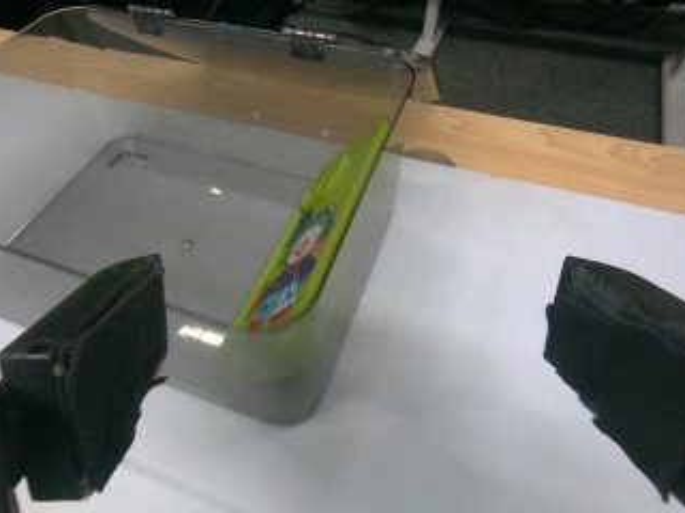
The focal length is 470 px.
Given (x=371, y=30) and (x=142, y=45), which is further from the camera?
(x=371, y=30)

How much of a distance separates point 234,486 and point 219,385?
0.152 feet

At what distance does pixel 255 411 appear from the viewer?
211 millimetres

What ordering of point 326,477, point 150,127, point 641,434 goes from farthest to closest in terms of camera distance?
point 150,127, point 326,477, point 641,434

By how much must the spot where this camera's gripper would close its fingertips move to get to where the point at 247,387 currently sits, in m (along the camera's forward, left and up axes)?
(0.079, 0.041, -0.048)

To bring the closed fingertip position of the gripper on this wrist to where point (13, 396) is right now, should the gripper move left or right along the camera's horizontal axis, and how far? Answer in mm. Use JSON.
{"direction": "left", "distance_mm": 44}

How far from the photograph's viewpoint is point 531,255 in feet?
0.941

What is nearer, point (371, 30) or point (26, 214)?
point (26, 214)

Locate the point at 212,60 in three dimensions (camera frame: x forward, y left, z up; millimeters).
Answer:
(283, 81, 122)

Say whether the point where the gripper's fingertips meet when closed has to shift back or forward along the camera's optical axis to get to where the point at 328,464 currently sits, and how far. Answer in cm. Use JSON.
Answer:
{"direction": "forward", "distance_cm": 9.8}

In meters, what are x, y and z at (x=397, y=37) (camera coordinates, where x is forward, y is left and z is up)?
(1.686, -0.193, 0.790)

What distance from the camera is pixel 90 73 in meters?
0.307

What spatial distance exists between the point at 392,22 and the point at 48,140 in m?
1.714

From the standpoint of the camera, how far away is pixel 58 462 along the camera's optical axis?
62 millimetres

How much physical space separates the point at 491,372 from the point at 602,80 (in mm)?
1590

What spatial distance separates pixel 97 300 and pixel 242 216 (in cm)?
23.4

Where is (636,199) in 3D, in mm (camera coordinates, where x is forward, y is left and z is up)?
(343, -207, 40)

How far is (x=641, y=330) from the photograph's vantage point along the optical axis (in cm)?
7.4

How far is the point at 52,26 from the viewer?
271 mm

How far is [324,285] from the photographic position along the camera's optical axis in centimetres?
15.8

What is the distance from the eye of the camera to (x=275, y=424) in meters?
0.218

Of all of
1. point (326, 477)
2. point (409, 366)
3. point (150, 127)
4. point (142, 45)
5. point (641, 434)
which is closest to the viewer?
point (641, 434)

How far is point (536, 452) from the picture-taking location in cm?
21.7

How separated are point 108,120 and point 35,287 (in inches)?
7.92

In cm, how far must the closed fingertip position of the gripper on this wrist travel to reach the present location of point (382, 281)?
16.2

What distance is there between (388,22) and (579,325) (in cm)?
190.1

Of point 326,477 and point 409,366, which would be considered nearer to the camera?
point 326,477
